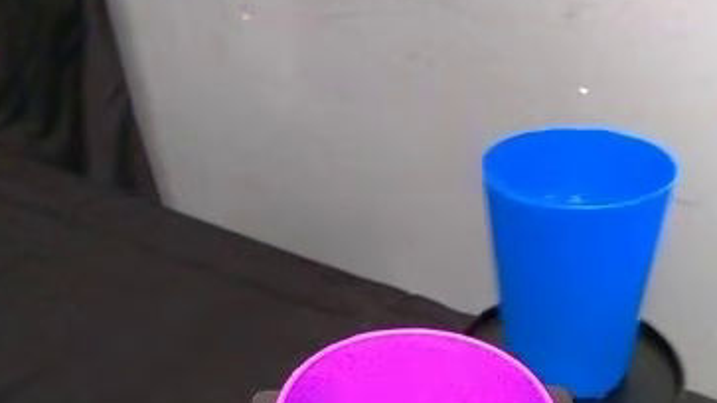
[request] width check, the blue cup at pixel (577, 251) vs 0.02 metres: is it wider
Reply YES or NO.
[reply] YES
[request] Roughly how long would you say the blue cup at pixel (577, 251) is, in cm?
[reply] 9.6 centimetres end to end.
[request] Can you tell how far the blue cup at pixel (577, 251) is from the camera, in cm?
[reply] Approximately 23.9 centimetres.
